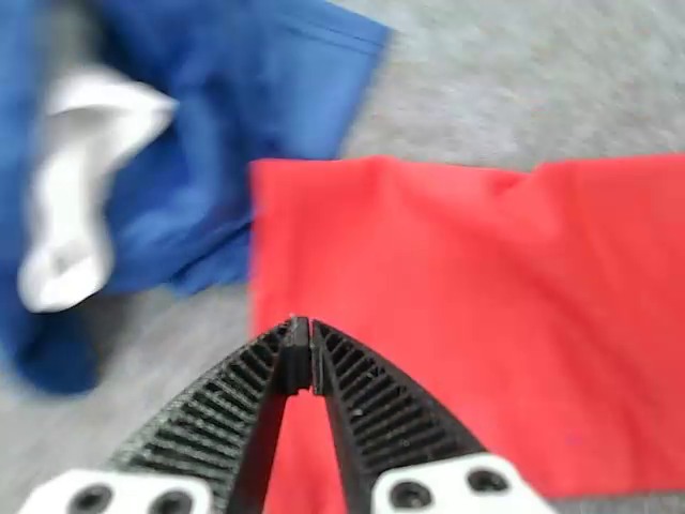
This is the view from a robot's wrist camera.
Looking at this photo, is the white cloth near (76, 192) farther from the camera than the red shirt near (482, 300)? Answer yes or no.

No

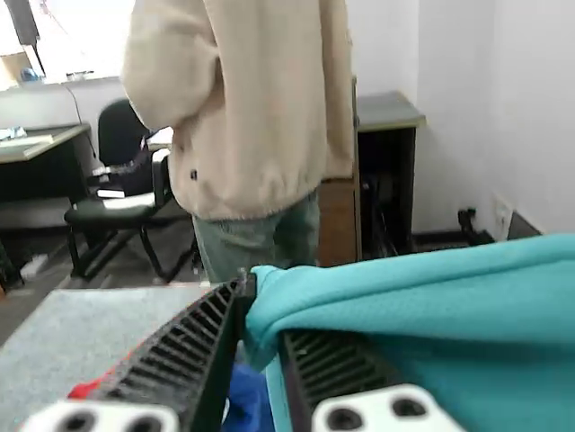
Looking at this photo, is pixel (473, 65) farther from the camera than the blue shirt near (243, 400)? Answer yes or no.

Yes

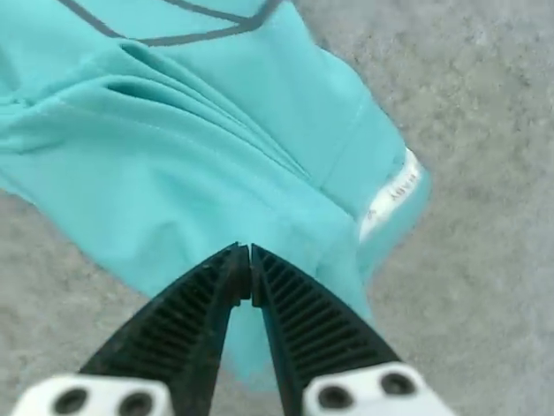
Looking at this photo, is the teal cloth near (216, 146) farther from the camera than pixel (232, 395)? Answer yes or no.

No

